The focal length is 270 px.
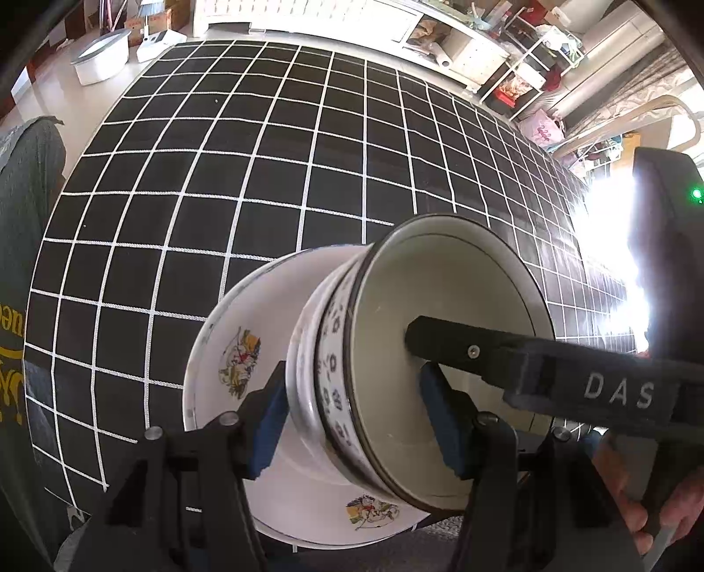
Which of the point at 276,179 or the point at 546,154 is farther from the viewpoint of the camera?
the point at 546,154

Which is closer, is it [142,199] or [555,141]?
[142,199]

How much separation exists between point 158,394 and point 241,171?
0.519ft

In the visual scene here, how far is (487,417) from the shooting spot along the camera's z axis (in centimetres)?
6.9

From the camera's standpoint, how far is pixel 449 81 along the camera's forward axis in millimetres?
1227

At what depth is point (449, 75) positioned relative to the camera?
3.837 ft

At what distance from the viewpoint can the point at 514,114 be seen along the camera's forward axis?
4.333ft

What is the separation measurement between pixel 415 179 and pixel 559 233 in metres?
0.28

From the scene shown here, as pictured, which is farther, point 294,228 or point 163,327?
point 294,228

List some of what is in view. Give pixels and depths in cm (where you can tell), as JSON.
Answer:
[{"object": "white bowl", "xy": [304, 365]}, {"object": "black grid cloth", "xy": [263, 175], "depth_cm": 17.3}, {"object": "white tub", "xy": [103, 61]}, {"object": "patterned band", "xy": [334, 363]}]

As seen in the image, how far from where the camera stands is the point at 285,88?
0.20 metres

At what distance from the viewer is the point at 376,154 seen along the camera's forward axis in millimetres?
215

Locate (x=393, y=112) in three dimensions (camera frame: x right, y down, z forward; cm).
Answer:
(4.2, -20.0, 24.5)

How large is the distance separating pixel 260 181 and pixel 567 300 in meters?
0.38

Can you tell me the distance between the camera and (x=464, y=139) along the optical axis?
0.28m

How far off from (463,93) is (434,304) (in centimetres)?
180.9

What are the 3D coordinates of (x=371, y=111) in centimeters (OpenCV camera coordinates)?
(1.6, -19.0, 23.2)

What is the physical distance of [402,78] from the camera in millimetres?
280
